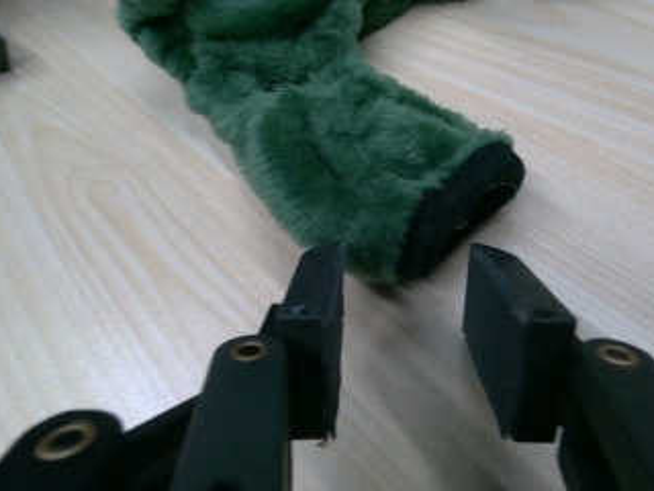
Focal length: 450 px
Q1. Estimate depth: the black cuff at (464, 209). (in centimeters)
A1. 10.1 cm from the camera.

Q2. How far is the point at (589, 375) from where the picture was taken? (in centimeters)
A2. Approximately 5.9 cm.

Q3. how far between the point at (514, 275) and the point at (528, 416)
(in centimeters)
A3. ~2.4 cm

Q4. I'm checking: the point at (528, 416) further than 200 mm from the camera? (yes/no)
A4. no

